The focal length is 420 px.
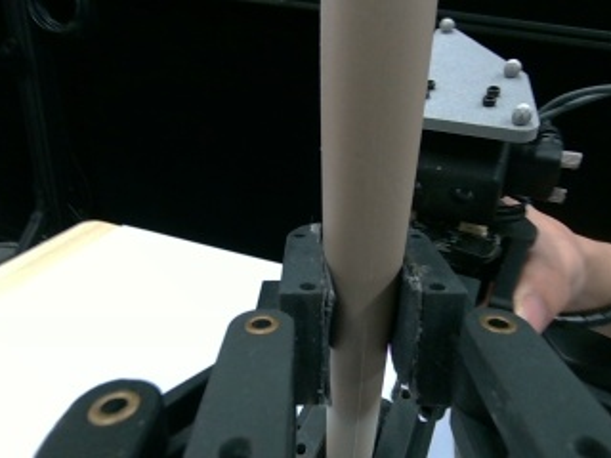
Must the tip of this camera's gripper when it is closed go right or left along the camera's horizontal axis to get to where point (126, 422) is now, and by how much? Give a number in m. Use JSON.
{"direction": "left", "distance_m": 0.037}

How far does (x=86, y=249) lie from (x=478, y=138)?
1.881ft

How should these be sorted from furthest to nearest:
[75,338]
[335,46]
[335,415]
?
[75,338]
[335,415]
[335,46]

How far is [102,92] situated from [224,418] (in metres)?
1.43

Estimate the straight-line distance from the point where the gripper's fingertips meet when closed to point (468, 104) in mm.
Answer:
78

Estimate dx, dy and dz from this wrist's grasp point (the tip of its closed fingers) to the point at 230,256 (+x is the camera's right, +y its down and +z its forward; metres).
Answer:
(-0.122, 0.033, 0.494)

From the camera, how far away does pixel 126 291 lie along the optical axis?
0.51 m

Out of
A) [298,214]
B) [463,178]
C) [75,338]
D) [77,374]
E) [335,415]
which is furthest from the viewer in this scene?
[298,214]

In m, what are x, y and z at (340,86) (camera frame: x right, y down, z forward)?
(0.006, -0.024, 0.070)

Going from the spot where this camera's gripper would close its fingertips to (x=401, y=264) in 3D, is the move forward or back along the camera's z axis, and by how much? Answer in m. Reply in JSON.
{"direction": "back", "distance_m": 0.023}

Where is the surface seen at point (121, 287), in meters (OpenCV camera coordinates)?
(-0.227, 0.072, 0.520)

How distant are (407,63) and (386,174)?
0.063ft

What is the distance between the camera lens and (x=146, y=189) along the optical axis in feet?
4.52

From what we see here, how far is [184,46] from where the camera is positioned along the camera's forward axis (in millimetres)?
1158

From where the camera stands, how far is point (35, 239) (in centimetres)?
137.5

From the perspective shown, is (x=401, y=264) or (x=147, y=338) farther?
(x=147, y=338)

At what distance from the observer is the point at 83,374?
39.6 cm

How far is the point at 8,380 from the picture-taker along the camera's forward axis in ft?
1.25

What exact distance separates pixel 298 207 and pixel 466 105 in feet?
3.69

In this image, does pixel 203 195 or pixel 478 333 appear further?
pixel 203 195

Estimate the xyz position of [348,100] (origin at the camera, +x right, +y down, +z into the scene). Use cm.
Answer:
(0.7, -2.2, 7.0)

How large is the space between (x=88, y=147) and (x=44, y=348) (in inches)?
43.76

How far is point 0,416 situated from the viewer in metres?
0.35

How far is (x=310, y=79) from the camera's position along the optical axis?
1117 millimetres

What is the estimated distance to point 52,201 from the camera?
1.36 m

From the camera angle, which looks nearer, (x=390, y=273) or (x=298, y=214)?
(x=390, y=273)

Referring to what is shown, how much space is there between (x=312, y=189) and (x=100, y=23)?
0.76m
